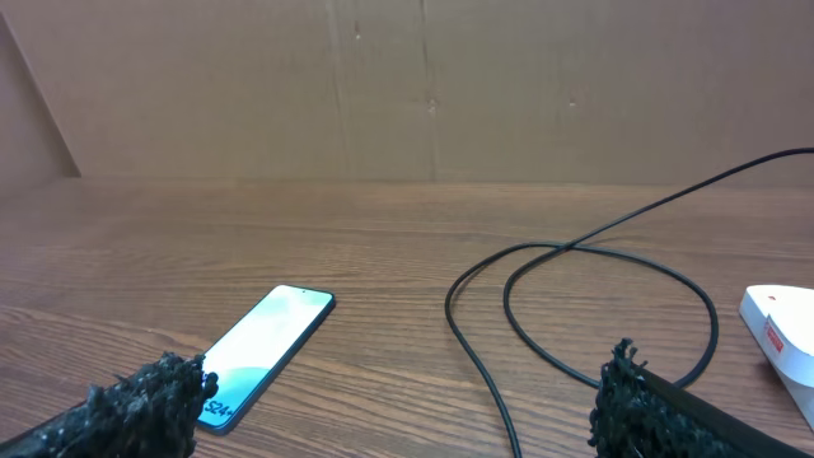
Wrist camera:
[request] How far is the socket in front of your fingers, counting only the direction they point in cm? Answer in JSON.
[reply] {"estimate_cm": 14.0}
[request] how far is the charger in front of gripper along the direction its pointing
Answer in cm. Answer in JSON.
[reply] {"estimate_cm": 32.2}
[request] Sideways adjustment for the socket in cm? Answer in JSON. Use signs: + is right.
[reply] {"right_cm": 23.9}
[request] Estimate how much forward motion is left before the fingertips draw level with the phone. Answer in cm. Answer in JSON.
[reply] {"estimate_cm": 21.1}
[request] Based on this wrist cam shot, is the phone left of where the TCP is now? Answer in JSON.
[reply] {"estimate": true}
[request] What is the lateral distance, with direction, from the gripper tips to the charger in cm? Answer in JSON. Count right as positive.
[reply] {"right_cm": 22.1}
